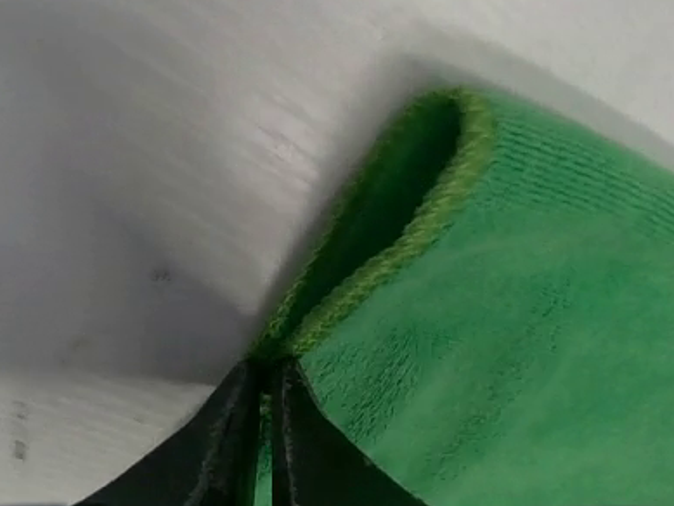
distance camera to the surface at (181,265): 0.128 m
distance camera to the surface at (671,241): 0.157 m
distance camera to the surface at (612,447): 0.204 m
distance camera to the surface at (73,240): 0.118 m
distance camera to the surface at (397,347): 0.152 m
